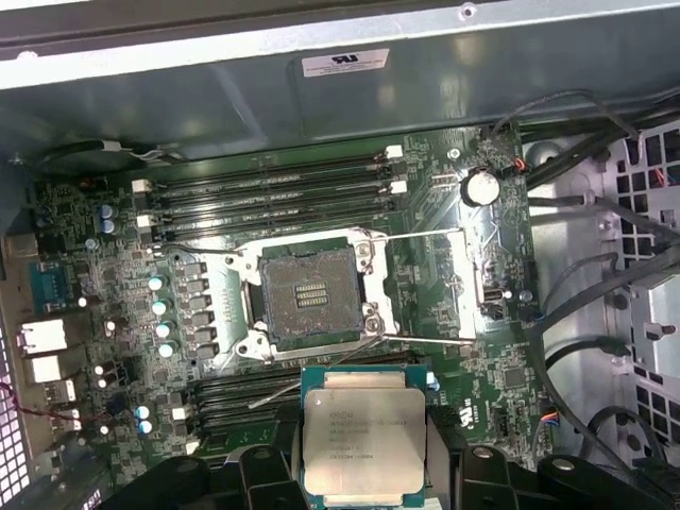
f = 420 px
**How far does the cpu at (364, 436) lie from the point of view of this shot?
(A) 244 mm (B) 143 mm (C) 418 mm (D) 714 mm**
(B)

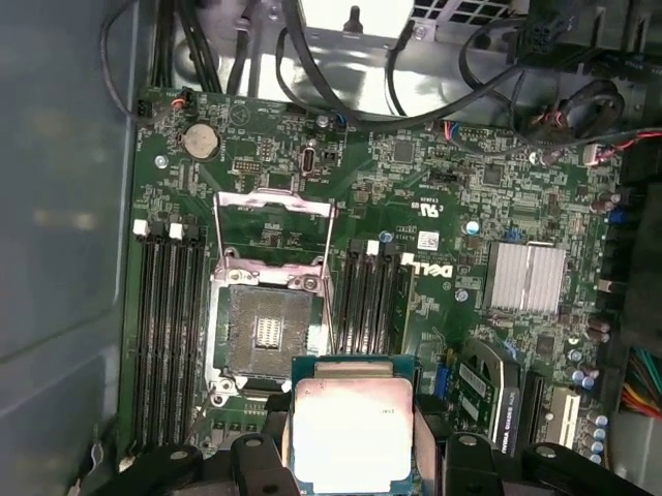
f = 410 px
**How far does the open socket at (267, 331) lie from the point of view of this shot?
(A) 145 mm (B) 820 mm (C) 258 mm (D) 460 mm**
(C)

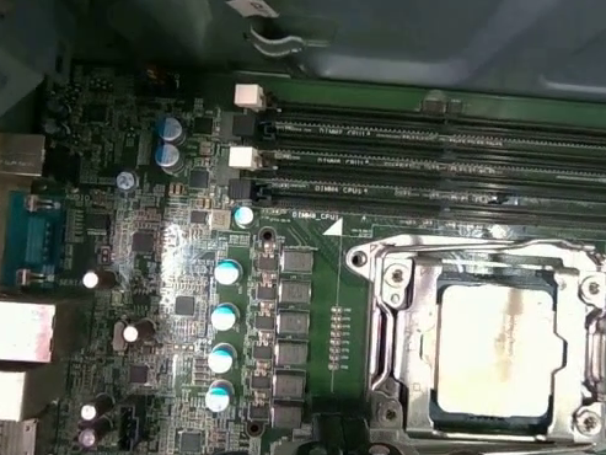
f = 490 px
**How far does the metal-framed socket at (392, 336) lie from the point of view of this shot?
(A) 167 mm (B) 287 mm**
(A)

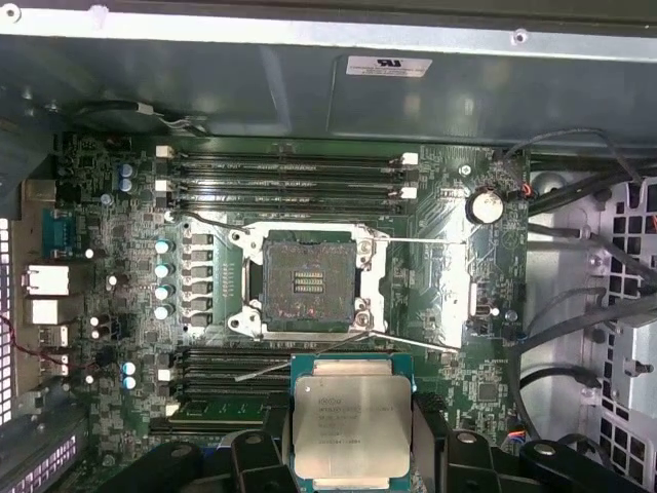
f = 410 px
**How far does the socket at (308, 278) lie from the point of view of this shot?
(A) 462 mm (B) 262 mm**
(B)

